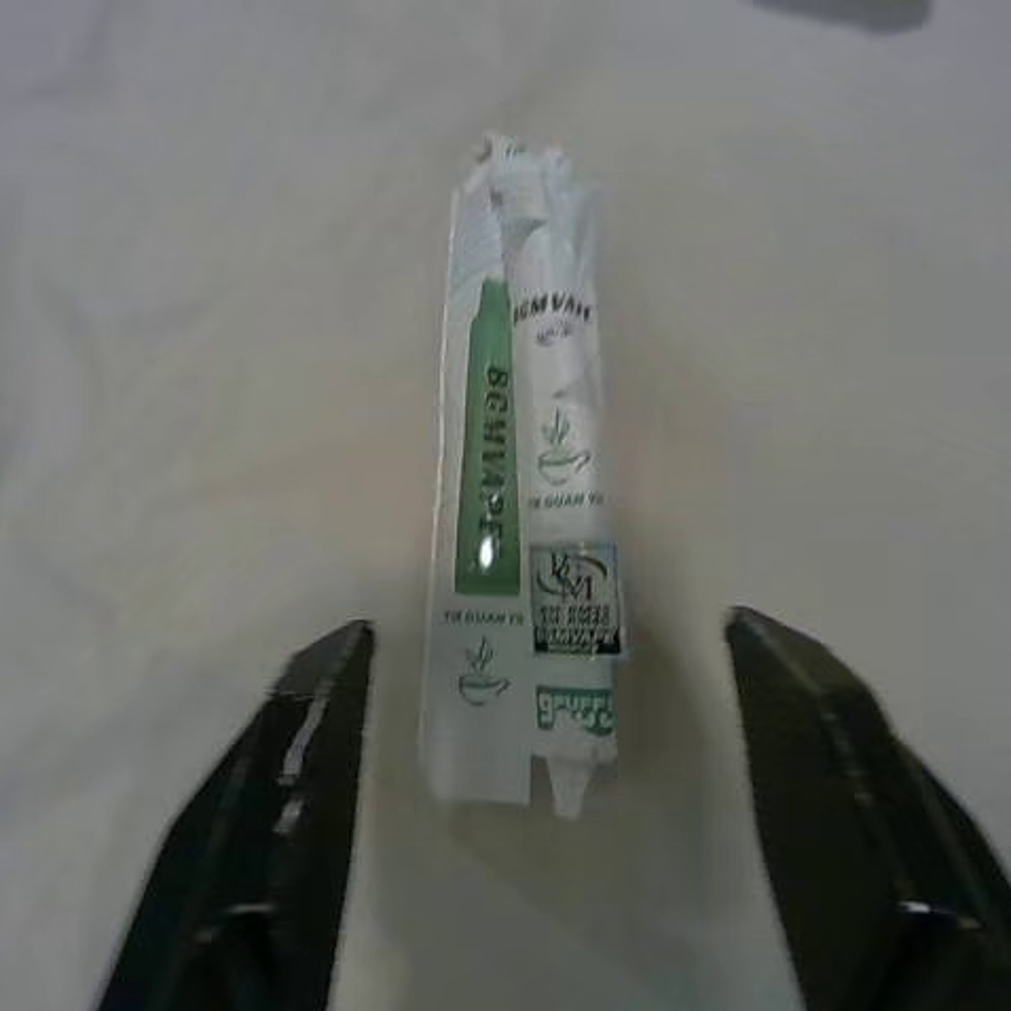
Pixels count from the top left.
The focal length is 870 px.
Measured along its longest side, the white-and-green paper sachet is about 5.2 in.
The camera depth at the white-and-green paper sachet is 6.7 in.
